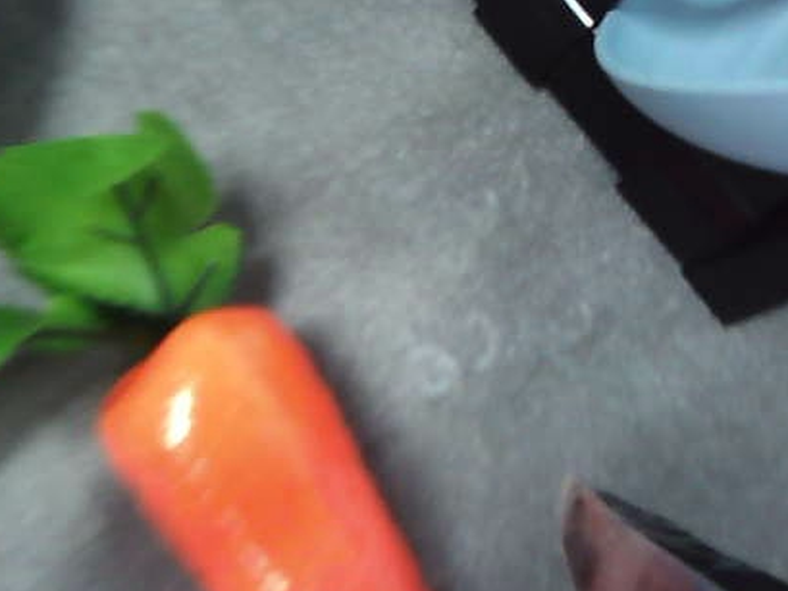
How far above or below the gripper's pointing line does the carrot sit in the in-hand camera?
Down 13 mm
